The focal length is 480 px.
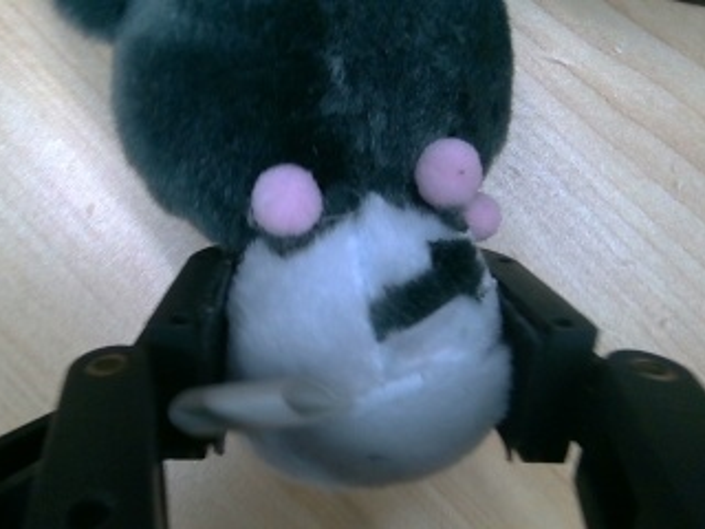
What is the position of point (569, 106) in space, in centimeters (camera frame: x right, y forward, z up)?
(5.2, 12.0, 3.8)

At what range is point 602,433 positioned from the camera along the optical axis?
2.75 inches

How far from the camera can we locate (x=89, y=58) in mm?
109

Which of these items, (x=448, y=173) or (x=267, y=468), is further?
(x=267, y=468)

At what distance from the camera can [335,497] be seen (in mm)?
121

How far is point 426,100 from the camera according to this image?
0.076m

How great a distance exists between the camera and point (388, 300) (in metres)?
0.072

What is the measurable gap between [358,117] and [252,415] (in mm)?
47

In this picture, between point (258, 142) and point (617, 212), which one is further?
point (617, 212)

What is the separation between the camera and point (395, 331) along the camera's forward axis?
72mm

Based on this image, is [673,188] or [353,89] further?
[673,188]

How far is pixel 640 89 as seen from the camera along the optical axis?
121mm

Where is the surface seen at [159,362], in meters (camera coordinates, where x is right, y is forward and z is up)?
(-0.029, 0.070, -0.015)

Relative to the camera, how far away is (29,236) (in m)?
0.111

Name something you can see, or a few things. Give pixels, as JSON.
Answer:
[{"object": "small plush toy", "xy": [327, 320]}]

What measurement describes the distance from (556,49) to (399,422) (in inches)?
3.83

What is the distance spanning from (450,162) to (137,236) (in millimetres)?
78

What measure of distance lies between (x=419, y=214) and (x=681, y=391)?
42mm
